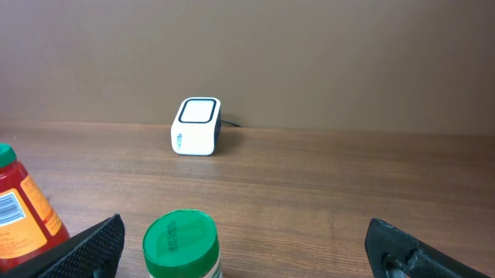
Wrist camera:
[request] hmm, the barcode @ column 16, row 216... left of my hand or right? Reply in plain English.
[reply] I'd say left.
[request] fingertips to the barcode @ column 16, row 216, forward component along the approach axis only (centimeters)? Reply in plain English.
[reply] Something like 11.2 cm.
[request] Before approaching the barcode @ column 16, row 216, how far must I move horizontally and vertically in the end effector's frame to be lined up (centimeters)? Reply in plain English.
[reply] You'd move 21.9 cm left and 9.6 cm down.
